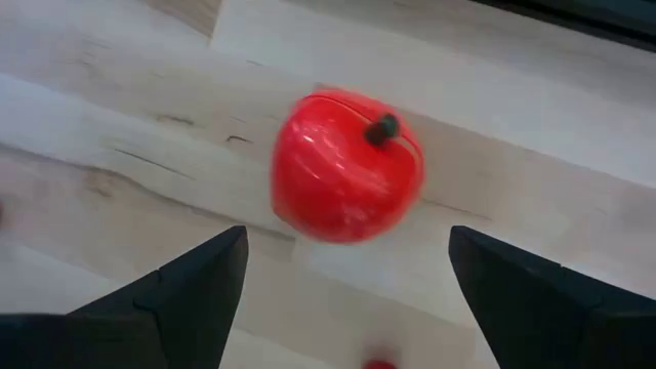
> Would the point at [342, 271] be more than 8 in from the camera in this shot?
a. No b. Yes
a. No
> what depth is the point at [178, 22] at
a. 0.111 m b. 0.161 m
b. 0.161 m
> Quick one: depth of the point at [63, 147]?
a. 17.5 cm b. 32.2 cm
a. 17.5 cm
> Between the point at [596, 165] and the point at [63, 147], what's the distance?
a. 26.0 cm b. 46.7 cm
a. 26.0 cm
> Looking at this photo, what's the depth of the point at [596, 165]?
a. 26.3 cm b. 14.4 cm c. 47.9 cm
b. 14.4 cm
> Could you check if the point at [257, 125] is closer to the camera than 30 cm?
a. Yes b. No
a. Yes
